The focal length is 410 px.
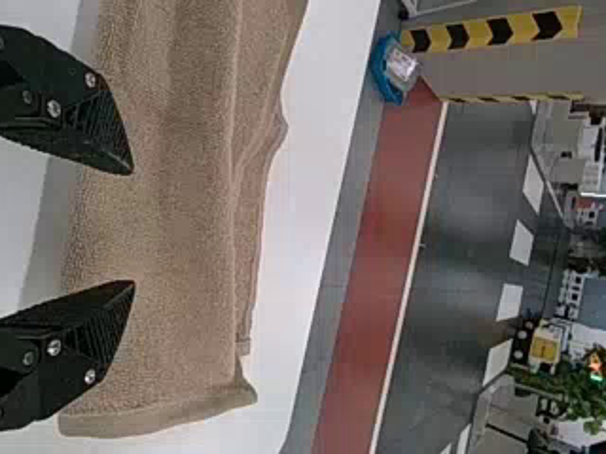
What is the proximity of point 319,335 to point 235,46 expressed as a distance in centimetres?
191.6

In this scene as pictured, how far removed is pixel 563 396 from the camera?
7.256m

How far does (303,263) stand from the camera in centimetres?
42.4

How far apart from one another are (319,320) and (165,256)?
72.03 inches

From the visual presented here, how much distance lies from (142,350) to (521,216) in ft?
23.037

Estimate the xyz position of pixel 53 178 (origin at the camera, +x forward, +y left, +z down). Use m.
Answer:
(0.219, 0.138, -0.027)

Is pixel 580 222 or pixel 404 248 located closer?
pixel 404 248

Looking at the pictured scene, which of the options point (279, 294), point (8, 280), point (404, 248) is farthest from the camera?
point (404, 248)

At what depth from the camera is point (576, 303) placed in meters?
13.354

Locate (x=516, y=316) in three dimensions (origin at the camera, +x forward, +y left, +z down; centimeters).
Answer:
(753.9, -379.0, 160.7)

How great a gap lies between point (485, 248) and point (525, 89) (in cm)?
271.0

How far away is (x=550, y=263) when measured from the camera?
10.678 meters

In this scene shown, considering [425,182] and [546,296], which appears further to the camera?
[546,296]

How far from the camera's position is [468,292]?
176.21 inches

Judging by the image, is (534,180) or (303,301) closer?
(303,301)

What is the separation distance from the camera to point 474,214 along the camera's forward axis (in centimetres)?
413.7

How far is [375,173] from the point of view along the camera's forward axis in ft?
7.474

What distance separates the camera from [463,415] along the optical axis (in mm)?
5267

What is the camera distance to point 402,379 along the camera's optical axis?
3.197 m

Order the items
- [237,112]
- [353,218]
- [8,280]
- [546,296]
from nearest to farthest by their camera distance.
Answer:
[8,280] → [237,112] → [353,218] → [546,296]

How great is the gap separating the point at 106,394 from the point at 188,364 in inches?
2.32

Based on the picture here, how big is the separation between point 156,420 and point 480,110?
13.095ft

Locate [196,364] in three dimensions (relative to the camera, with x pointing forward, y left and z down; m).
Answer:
(0.287, 0.076, 0.097)
